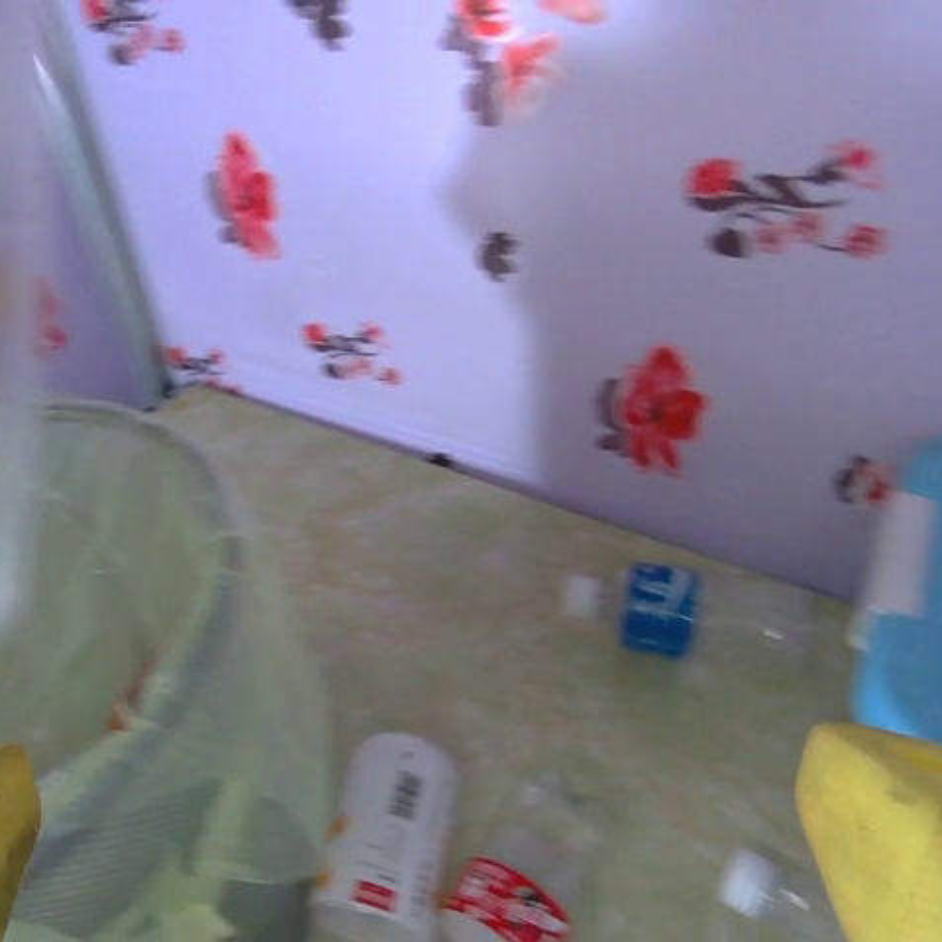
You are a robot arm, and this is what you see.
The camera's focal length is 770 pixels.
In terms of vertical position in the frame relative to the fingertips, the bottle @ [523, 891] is further down.
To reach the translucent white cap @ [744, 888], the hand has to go right.
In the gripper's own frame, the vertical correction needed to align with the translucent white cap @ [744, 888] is 11.8 inches down.
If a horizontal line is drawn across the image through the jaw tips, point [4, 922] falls below it.
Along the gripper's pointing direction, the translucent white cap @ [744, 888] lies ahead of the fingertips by 8.1 inches.
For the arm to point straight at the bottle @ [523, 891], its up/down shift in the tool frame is 11.2 inches down.
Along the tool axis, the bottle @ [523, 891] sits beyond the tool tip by 7.6 inches.
